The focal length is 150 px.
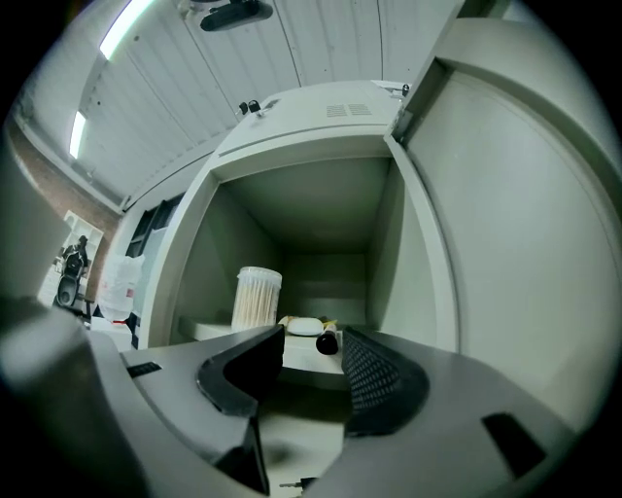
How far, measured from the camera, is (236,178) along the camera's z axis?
193 millimetres

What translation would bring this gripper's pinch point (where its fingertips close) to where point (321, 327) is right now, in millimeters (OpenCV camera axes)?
(20, 47, 77)

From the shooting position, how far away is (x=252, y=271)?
0.165 metres

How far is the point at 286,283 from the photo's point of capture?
51.4 cm

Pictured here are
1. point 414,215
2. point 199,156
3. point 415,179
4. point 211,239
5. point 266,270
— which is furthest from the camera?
point 199,156

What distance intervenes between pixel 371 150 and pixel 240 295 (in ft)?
0.752

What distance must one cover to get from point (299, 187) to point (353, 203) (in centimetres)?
10.8

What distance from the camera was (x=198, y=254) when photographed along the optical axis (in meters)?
0.198

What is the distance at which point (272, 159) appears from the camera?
169 mm

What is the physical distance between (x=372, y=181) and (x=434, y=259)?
7.51 inches

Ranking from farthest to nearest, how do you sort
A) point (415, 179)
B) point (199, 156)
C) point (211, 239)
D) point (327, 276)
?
point (199, 156)
point (327, 276)
point (211, 239)
point (415, 179)

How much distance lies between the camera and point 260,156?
0.547 feet

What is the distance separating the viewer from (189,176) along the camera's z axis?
1.560 metres

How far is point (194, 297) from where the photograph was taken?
0.606 feet

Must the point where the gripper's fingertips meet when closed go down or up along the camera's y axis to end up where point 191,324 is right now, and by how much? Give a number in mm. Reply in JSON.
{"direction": "down", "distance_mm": 41}

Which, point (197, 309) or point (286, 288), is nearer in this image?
point (197, 309)

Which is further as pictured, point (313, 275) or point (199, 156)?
point (199, 156)

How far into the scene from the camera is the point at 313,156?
16.2cm

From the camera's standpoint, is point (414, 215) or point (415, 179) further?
point (414, 215)

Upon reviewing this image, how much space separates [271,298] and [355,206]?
0.229 metres

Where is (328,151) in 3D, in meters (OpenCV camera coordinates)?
(0.021, -0.121, 0.155)

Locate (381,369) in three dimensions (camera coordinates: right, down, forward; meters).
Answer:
(0.033, 0.055, 0.055)

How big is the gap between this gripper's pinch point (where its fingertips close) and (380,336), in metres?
0.057

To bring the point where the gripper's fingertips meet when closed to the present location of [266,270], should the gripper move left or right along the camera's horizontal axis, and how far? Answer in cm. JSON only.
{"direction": "left", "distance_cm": 4.7}

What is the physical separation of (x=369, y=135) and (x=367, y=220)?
0.206m

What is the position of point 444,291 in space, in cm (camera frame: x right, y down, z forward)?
(7.3, 2.1, 6.3)

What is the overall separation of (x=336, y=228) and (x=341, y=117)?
240 mm
